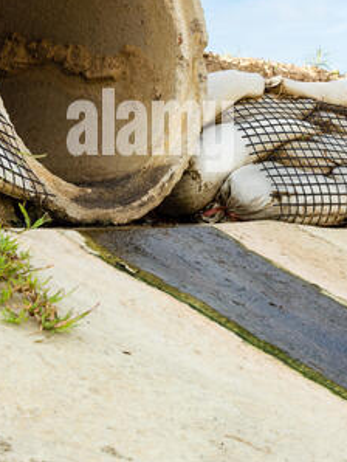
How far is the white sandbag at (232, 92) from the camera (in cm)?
402.0
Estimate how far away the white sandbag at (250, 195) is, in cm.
369.9
